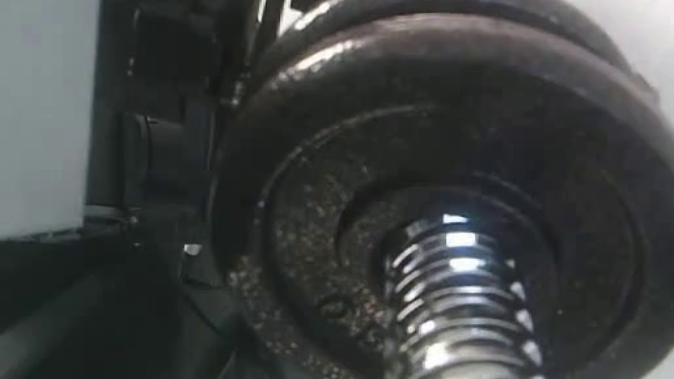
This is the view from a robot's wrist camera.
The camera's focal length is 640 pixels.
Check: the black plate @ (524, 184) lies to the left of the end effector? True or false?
False

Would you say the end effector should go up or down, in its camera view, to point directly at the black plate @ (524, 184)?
Up

